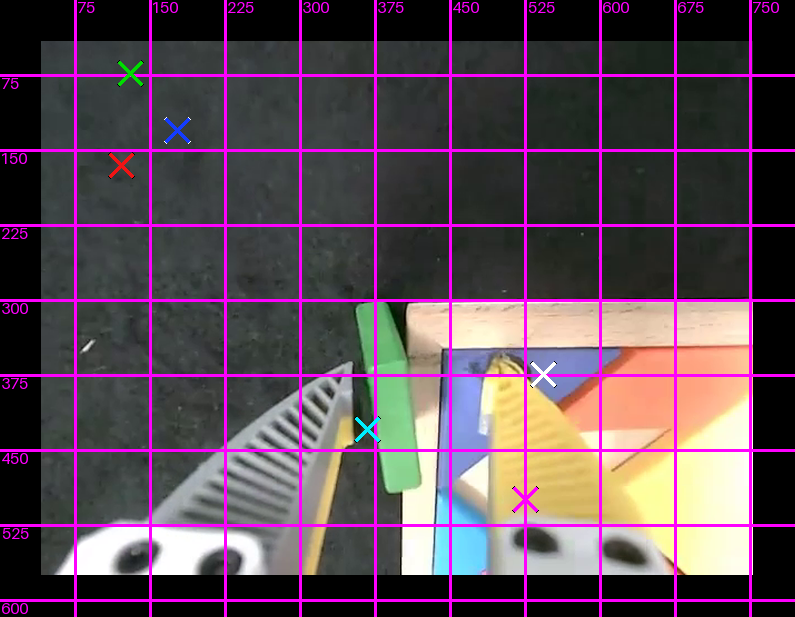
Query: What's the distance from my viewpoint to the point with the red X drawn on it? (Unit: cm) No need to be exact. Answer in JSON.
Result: {"value_cm": 12}
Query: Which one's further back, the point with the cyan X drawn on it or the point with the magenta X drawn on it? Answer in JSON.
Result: {"value": "point with the cyan X drawn on it"}
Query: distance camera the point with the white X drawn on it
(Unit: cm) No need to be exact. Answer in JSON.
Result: {"value_cm": 14}
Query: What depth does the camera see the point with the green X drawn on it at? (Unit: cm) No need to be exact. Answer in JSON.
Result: {"value_cm": 12}
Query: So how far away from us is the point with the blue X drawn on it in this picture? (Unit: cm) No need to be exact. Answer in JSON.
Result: {"value_cm": 12}
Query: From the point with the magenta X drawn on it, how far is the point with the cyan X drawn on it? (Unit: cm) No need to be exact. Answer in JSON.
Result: {"value_cm": 7}
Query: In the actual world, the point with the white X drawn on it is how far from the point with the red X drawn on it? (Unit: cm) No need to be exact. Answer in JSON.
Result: {"value_cm": 12}
